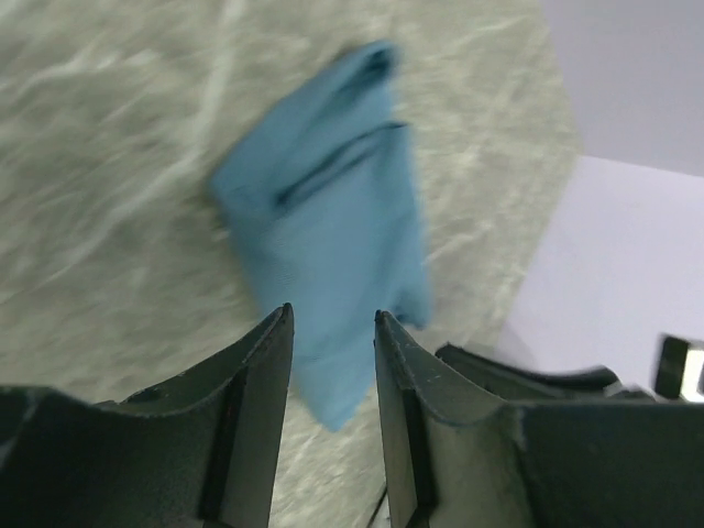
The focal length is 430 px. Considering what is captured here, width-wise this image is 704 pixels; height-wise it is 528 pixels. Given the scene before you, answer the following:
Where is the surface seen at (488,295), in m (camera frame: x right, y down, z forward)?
(0.194, 0.040, 0.604)

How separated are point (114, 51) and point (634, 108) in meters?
0.566

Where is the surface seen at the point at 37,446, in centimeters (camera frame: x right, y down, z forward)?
(-2.5, 1.4, 3.4)

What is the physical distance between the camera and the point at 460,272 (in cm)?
49.6

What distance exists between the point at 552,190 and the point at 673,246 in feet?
0.623

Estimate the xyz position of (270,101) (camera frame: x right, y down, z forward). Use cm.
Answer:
(-4.1, -8.5, 22.1)

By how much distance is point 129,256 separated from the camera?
0.194m

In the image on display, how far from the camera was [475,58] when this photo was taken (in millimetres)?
355

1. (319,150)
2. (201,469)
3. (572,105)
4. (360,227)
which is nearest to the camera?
(201,469)

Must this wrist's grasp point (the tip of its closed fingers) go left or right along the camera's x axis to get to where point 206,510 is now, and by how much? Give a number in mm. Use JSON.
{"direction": "left", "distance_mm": 18}

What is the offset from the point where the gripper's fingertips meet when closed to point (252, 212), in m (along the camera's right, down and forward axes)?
(-0.041, -0.044, 0.058)

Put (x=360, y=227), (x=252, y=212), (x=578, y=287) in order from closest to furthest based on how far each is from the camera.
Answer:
1. (x=252, y=212)
2. (x=360, y=227)
3. (x=578, y=287)

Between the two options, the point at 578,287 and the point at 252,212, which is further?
the point at 578,287

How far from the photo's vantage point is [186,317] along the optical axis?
9.03 inches

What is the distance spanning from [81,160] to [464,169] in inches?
12.97

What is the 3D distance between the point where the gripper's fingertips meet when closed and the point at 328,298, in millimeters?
113

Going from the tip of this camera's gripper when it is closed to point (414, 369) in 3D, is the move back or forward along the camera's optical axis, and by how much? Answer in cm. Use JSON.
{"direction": "back", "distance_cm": 5.7}

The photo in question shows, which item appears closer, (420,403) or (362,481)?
(420,403)

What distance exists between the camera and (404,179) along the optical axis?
0.285m

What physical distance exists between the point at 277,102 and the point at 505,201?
0.374 metres

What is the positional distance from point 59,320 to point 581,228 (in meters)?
0.728

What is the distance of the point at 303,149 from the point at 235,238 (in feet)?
0.194

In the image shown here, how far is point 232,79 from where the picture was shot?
0.660 ft

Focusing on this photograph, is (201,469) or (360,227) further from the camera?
(360,227)

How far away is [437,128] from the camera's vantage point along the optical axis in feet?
1.147

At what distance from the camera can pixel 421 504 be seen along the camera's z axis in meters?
0.065

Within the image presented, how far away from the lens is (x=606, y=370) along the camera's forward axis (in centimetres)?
29.5
